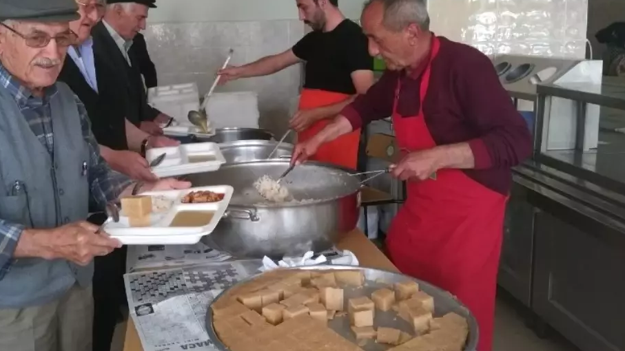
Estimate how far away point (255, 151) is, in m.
2.52
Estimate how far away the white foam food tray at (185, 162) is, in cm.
213.9
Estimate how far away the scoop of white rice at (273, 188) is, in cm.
185.2
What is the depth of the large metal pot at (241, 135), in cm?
352.7
